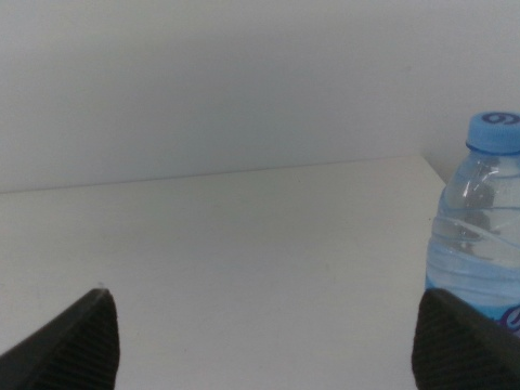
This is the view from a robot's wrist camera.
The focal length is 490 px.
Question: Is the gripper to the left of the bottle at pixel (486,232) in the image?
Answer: yes

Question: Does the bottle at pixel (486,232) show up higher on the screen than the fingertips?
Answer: Yes.

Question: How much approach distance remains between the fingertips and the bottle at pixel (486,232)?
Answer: Close to 14.6 cm.

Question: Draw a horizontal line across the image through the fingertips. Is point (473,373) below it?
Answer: Yes.

